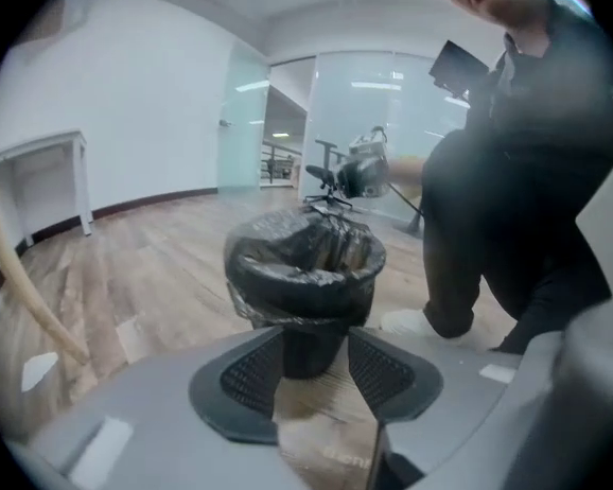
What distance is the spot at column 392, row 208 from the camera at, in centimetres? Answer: That's 195 cm.
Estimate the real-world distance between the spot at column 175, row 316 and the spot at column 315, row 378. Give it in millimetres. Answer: Roughly 407 mm in a straight line.
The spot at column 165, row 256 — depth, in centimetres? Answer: It's about 62 cm away.
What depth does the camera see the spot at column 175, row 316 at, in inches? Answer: That's 14 in.
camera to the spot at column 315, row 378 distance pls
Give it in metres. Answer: 0.28 m from the camera.
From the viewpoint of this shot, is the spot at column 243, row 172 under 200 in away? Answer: yes
